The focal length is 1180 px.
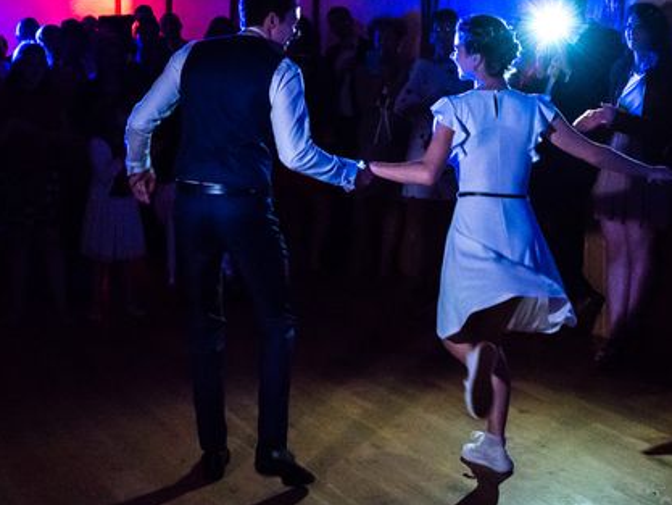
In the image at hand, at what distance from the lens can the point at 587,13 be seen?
6.51m

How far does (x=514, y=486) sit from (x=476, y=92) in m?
1.32

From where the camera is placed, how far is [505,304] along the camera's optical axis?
3905 millimetres

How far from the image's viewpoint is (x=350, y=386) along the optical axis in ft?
17.1

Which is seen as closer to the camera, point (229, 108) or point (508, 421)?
point (229, 108)

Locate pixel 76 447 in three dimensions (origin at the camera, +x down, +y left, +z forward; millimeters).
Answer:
(718, 956, 4324)

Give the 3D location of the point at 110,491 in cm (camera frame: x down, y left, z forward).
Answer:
(79, 75, 389)

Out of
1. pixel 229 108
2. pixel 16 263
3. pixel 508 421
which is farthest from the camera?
pixel 16 263

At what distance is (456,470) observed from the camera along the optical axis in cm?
415

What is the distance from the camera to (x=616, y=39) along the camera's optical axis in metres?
6.01

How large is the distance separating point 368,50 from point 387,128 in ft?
2.60

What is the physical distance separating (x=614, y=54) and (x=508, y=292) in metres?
2.56

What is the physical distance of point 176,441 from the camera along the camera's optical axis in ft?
14.5

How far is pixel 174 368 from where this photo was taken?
17.8 ft

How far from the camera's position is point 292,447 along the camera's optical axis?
4367 millimetres

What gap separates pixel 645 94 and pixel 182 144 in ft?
8.17

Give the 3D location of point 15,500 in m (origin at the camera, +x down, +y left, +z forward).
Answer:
(0.80, 1.04, 3.79)

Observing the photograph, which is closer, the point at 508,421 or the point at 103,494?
the point at 103,494

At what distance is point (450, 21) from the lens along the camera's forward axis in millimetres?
6842

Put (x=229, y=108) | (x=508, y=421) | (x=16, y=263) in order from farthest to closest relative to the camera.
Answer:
(x=16, y=263) > (x=508, y=421) > (x=229, y=108)

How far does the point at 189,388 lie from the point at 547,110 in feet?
6.87

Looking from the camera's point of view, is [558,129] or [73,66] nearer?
[558,129]

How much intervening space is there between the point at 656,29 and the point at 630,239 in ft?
3.24
